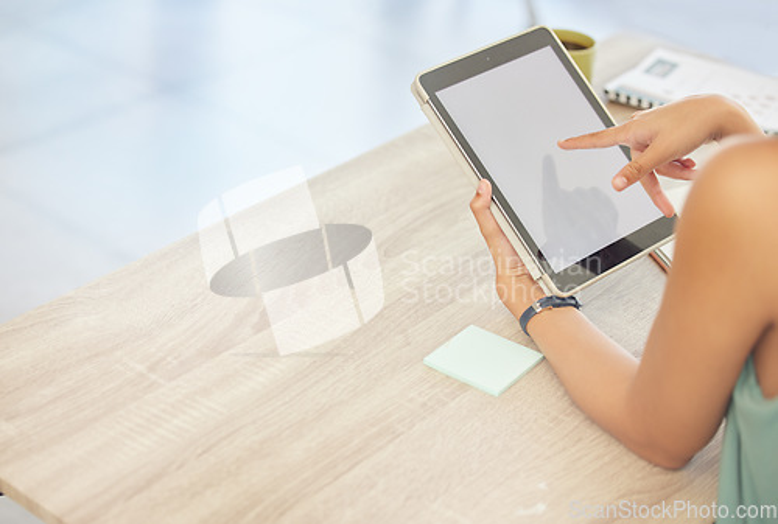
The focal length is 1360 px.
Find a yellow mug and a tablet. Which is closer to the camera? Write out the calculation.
Yellow mug: pixel (579, 48), depth ≈ 162.6 cm
Tablet: pixel (531, 164), depth ≈ 127.6 cm
Comparison: 127.6 < 162.6
Closer: tablet
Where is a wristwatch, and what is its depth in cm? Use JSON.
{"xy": [545, 307], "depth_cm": 123.1}
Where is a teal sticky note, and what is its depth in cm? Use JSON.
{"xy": [483, 359], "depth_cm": 121.5}
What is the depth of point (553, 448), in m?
1.12
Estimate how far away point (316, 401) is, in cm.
117.8
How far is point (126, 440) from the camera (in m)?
1.15
